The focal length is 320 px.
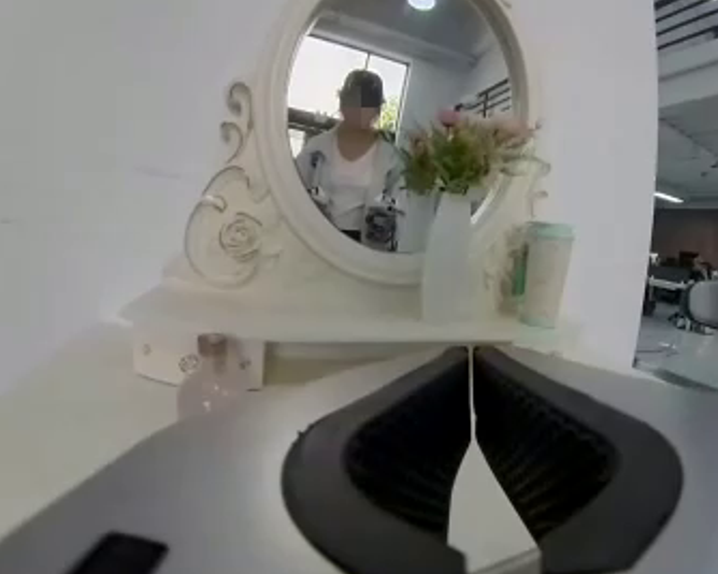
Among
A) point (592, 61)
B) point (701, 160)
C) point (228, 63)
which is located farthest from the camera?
point (701, 160)

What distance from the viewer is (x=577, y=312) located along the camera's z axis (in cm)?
68.1

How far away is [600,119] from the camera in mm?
573

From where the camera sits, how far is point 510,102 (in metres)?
0.541

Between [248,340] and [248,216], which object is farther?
[248,216]

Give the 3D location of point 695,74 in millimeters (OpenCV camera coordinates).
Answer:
(2745, -1667, 1322)

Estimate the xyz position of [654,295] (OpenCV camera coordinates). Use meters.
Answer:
(5.652, 0.568, 4.793)

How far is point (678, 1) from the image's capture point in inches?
51.64

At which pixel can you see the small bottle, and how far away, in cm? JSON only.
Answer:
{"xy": [216, 377], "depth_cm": 43.7}

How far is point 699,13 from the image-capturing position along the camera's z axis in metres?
1.148

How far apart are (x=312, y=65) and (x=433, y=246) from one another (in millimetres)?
360

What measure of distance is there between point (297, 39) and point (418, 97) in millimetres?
234

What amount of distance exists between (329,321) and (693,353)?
14.850 feet

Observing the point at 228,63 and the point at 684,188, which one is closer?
the point at 228,63

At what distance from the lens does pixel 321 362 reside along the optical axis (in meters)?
0.568

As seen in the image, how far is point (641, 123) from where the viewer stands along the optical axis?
617 mm

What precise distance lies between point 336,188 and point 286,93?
17.1cm

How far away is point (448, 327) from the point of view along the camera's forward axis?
521 millimetres
